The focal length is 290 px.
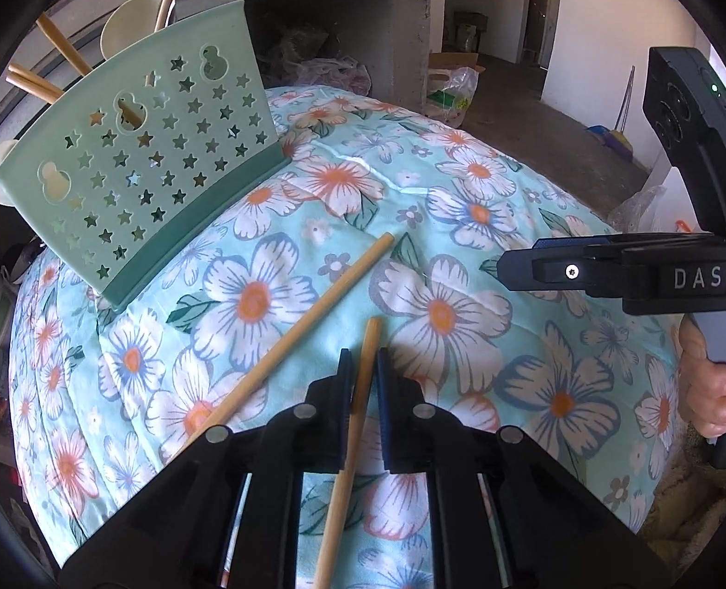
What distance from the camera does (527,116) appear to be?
1.450m

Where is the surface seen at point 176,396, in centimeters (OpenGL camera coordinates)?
(-9.2, -5.1, -11.2)

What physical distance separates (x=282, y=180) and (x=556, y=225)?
0.675 feet

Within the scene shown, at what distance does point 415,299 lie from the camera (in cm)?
13.4

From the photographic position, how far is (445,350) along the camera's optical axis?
11.8 centimetres

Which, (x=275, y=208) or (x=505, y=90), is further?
(x=505, y=90)

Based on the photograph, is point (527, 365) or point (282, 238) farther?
point (282, 238)

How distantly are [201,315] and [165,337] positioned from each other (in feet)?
0.090

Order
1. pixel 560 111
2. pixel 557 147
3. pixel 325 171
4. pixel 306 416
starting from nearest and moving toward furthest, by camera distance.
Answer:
pixel 306 416 → pixel 325 171 → pixel 557 147 → pixel 560 111

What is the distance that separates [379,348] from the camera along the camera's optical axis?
12.0 centimetres

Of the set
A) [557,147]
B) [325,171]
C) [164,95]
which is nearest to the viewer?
[164,95]

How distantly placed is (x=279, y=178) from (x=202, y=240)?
2.76 inches

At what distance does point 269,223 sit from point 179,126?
90 mm

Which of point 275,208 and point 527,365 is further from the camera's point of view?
point 275,208

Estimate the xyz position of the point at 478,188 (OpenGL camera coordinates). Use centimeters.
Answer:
(8.6, 7.9, -18.8)

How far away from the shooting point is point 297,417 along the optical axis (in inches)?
2.94

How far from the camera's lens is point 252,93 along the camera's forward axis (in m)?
0.148

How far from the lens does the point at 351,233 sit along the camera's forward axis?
0.159m

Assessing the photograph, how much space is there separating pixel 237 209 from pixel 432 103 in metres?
0.792

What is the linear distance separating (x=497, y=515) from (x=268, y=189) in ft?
0.657

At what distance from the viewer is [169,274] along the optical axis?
141mm

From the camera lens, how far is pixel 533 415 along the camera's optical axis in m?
0.098

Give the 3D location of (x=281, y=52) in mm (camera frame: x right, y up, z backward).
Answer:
(-189, 555, -454)
